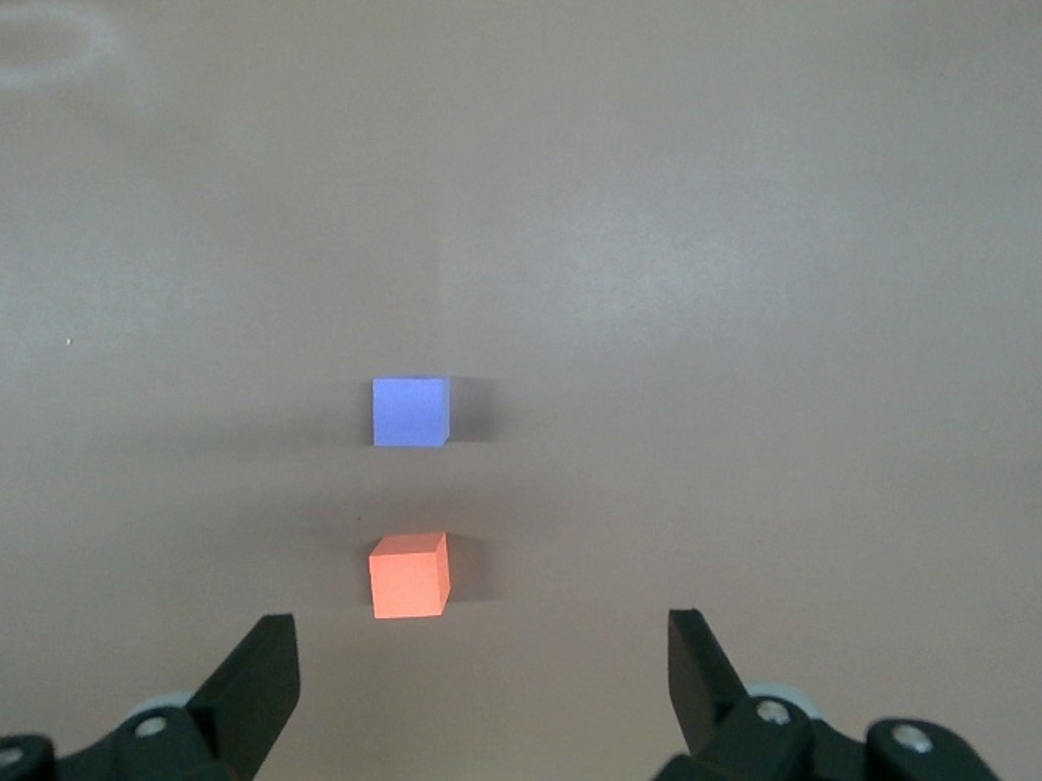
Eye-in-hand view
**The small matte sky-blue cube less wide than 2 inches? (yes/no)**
no

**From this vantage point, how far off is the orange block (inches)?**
Approximately 22.5 inches.

